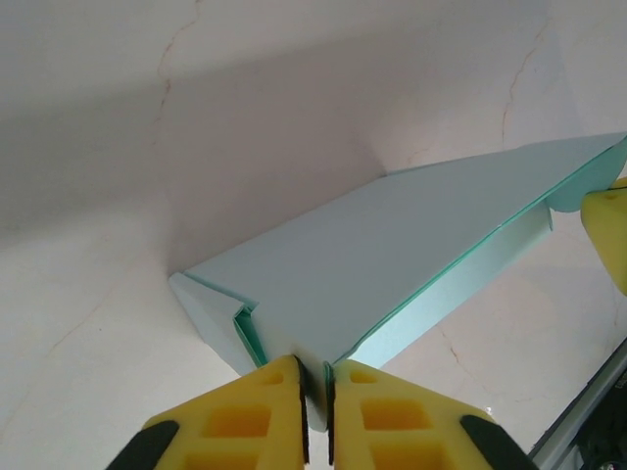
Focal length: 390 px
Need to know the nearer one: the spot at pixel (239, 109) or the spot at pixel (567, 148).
spot at pixel (567, 148)
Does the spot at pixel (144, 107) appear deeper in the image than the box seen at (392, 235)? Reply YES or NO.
YES
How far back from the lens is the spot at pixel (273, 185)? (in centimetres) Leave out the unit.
22.3
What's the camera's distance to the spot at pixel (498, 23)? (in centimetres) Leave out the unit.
33.3
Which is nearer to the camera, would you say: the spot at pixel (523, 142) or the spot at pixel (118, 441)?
spot at pixel (118, 441)
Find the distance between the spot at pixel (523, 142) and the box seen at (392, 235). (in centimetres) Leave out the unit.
26.9
